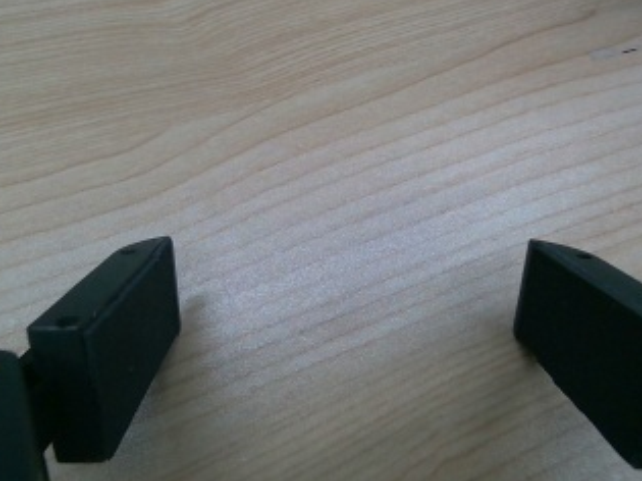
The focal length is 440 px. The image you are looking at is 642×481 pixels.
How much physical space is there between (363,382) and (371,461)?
1.6 centimetres

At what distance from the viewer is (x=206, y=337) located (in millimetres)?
101

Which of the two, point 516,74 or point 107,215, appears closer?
point 107,215

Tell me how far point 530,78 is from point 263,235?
101 mm

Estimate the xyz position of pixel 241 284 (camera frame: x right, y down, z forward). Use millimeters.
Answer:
(-19, 11, 107)

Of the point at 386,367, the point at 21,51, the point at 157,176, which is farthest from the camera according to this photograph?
the point at 21,51

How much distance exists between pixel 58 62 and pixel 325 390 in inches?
5.26

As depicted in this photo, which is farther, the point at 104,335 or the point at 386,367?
the point at 386,367

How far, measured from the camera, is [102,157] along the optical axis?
124 mm

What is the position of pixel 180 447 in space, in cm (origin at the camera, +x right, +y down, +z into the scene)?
(-2.9, 4.3, 9.0)

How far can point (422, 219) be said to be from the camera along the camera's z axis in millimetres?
118

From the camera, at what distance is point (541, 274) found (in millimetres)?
84

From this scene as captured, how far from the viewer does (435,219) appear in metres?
0.118

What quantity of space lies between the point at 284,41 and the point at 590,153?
10.1cm

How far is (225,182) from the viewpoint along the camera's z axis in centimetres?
12.1

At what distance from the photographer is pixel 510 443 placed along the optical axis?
0.306ft

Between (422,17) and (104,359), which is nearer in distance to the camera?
(104,359)

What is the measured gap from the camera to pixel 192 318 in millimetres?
103

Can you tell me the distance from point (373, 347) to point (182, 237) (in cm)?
5.5

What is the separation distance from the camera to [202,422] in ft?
0.303

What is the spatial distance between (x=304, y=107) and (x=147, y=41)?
6.1 cm

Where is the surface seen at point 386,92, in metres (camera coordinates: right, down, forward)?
(0.020, -0.046, 0.139)

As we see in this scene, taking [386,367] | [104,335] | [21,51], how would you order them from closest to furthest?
[104,335] < [386,367] < [21,51]
